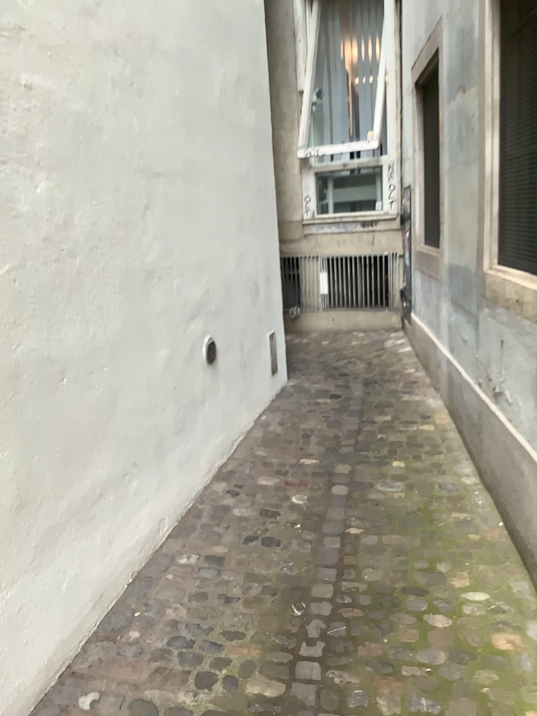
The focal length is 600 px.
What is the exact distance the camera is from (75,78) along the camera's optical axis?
2127 mm

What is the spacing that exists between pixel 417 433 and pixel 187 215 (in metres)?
1.85

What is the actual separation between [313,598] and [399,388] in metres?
2.29

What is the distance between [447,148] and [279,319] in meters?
1.81

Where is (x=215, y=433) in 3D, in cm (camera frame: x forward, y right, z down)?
(336, -29, 47)

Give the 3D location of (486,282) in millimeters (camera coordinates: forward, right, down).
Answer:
(2719, 992, -306)

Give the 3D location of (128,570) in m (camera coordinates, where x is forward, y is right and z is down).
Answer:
(2.47, -0.57, 0.91)

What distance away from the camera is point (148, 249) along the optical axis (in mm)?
2629

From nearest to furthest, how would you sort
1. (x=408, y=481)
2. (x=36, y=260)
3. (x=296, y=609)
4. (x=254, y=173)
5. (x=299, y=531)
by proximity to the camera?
(x=36, y=260) < (x=296, y=609) < (x=299, y=531) < (x=408, y=481) < (x=254, y=173)

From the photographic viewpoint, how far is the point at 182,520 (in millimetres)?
2875

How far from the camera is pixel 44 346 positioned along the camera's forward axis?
6.46 ft

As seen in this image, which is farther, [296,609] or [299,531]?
[299,531]

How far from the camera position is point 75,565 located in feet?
6.98

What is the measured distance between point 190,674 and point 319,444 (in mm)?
1753

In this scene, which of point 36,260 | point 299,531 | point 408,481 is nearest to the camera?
point 36,260

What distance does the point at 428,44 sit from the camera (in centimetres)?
410

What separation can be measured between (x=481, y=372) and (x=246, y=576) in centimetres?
150

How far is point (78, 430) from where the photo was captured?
7.05 ft

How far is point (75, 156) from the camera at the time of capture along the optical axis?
2127mm

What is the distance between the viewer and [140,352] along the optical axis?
101 inches

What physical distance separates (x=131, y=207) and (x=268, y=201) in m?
2.04

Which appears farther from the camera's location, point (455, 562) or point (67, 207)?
point (455, 562)
